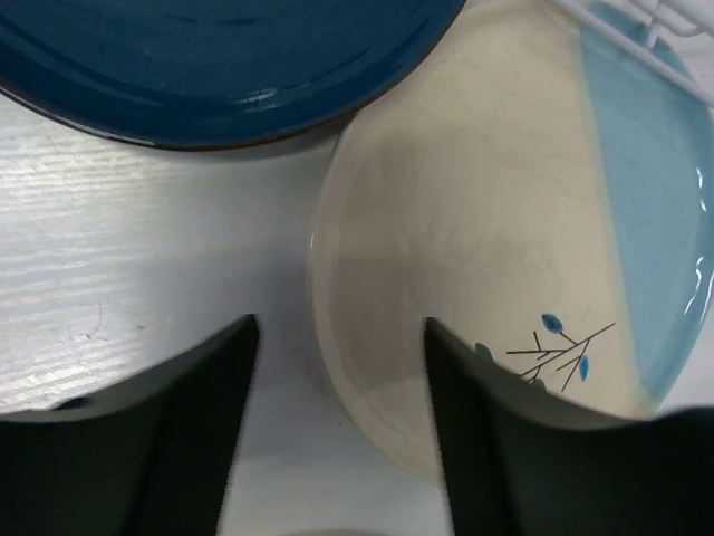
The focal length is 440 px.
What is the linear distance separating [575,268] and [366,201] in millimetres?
105

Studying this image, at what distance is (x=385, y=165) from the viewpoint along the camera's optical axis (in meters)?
0.162

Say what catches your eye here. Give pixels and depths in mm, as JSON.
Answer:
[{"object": "blue-and-cream plate", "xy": [480, 223], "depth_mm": 179}, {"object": "dark blue leaf-shaped dish", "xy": [223, 56], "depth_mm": 119}]

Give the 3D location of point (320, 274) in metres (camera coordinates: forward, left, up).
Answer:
(0.162, 0.013, -0.001)

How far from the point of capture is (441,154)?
168 millimetres

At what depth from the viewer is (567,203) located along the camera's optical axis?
190 millimetres

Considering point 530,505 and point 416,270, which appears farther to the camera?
point 416,270

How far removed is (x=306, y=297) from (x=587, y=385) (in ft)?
0.490

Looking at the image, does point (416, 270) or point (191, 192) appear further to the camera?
point (416, 270)

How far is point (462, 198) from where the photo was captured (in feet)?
0.570

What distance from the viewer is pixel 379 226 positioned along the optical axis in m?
0.165

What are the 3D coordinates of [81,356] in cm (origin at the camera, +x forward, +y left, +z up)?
(14.1, 8.9, -2.8)

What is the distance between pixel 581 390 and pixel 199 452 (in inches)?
7.42

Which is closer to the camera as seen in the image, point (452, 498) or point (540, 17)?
point (452, 498)

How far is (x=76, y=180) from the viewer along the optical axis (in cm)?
13.2

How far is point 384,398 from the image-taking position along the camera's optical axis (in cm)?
18.0

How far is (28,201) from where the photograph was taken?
129mm

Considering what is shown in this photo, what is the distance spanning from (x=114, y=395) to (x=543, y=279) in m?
0.173
